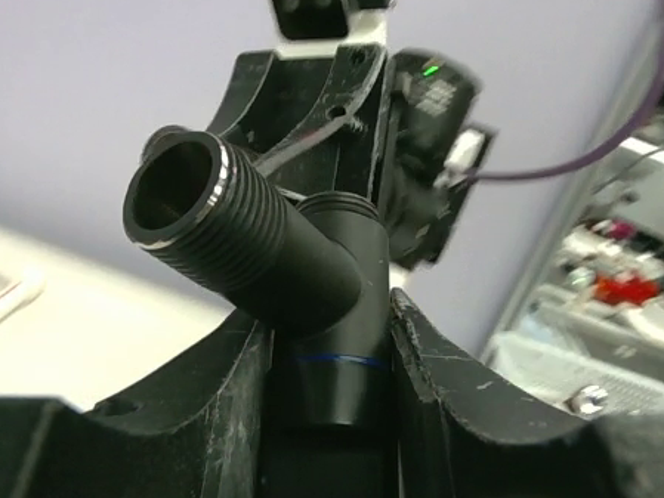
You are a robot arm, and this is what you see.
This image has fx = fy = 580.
**The spot at (321, 299) vs the spot at (153, 306): is the first one farther from the camera? Answer in JSON.**
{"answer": false}

**Give the depth of the spot at (262, 486) relative to the camera. Report lengths in cm. Answer in JSON.**
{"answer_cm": 10.4}

**Could you estimate how far the spot at (204, 77) is from the camera? Report lengths in cm. Answer in JSON.**
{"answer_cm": 77.6}

**which of the spot at (506, 61) and the spot at (414, 151) does the camera see from farther away
Answer in JSON.**
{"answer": "spot at (506, 61)"}

